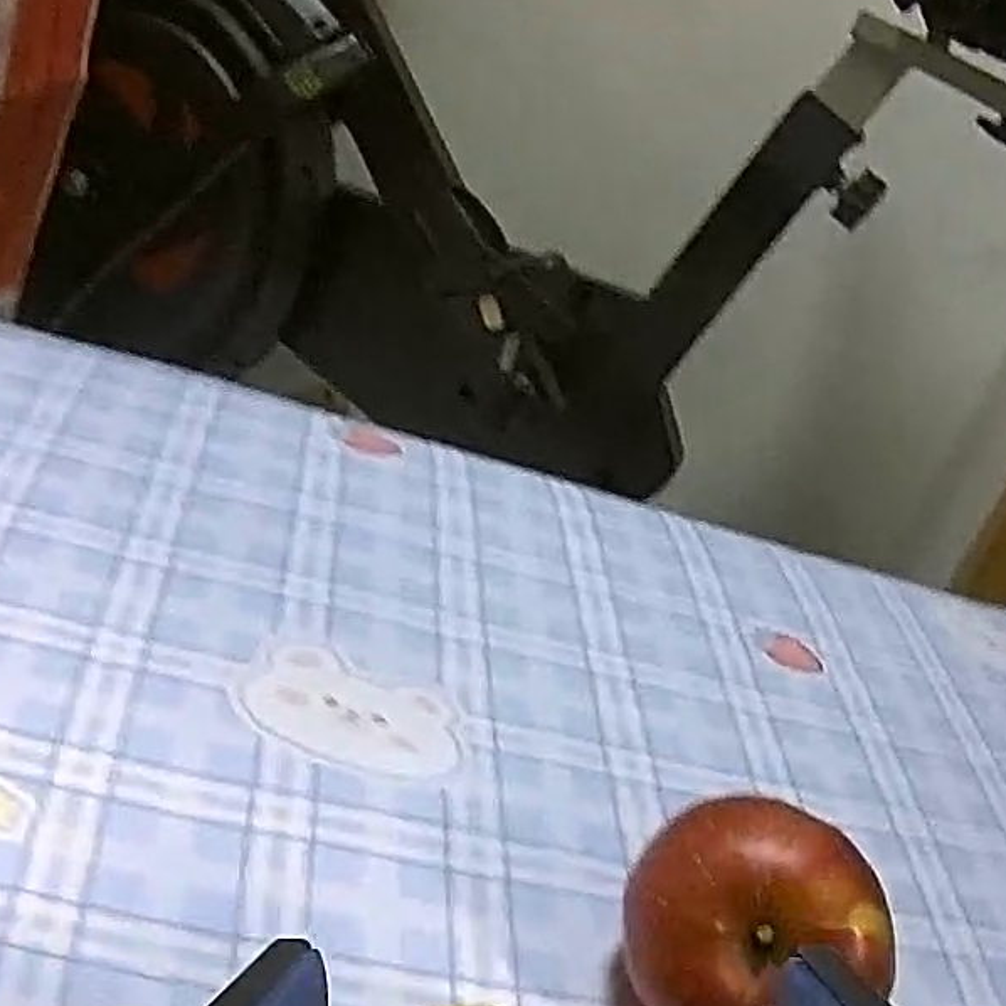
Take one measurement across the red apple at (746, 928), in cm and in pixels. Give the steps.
True span ≈ 5.4 cm
Endpoints: (639, 999), (860, 854)
Span in the image = √((860 - 639)² + (999 - 854)²) = 264 px
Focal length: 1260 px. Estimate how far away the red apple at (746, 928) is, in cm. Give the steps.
Distance from the camera = focal length × true span / span in the image = 1260 × 5.4 / 264 = 25.8 cm
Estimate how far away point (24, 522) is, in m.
0.316
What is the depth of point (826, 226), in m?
1.169
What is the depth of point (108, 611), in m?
0.302
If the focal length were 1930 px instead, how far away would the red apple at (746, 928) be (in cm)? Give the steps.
Distance from the camera = focal length × true span / span in the image = 1930 × 5.4 / 264 = 39.5 cm
